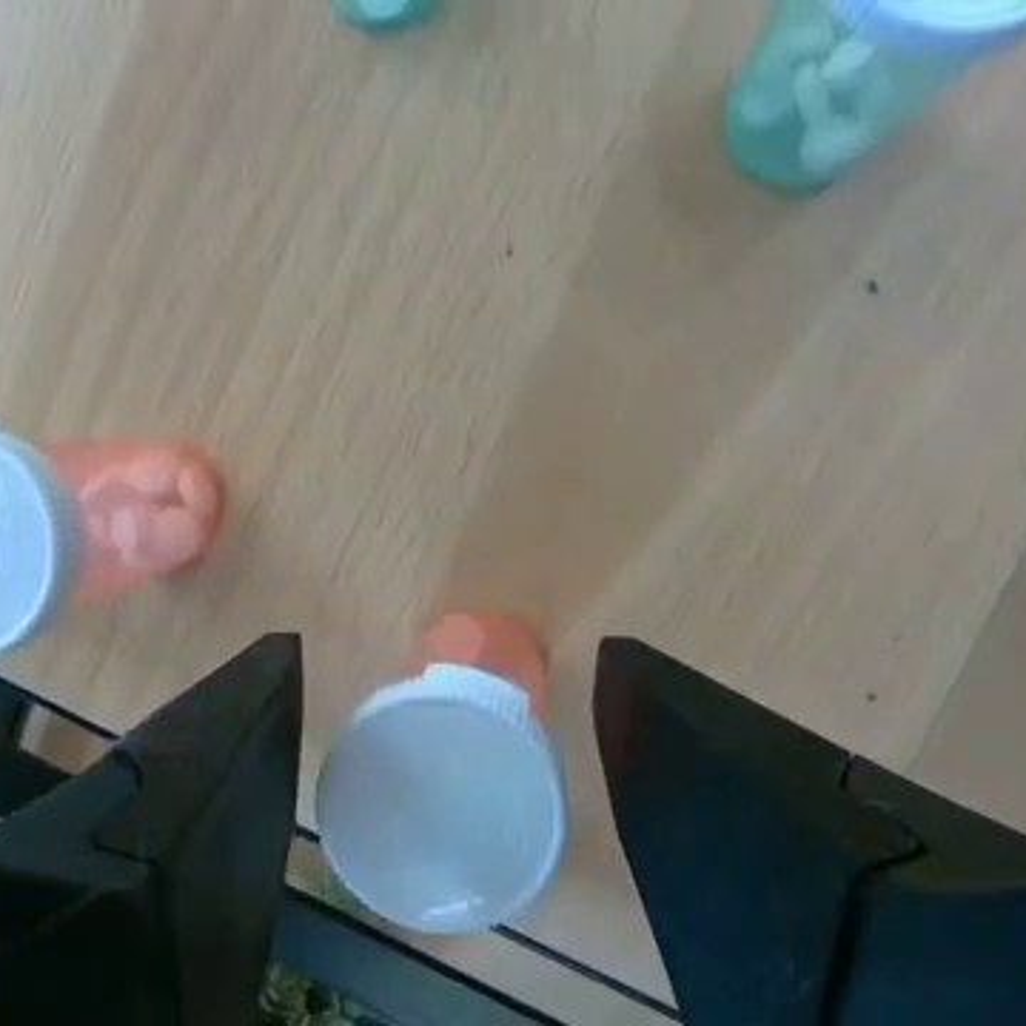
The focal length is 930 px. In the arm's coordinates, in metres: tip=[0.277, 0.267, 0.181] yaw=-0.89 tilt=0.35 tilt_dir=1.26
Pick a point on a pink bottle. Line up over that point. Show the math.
Pink bottle: pixel (434, 785)
Spot straight below the gripper: (467, 682)
Gap right in the image ≈ -0.001 m
Gap up in the image ≈ -0.007 m
Image right, in the arm's axes = (cos(yaw), sin(yaw)) = (cos(-0.89), sin(-0.89)) = (0.629, -0.777)
Image up, in the arm's axes = (-sin(yaw), cos(yaw)) = (0.777, 0.629)
Move = gap right × image right + gap up × image up = -0.001 × (0.629, -0.777) + (-0.007) × (0.777, 0.629) = (-0.006, -0.004) m
Target = tip + move = (0.277, 0.267) + (-0.006, -0.004) = (0.271, 0.263) m
Length of the move = √((-0.006)² + (-0.004)²) = 0.007 m
Lined up to begin with (within 0.02 m)? 0.007 < 0.02, so yes
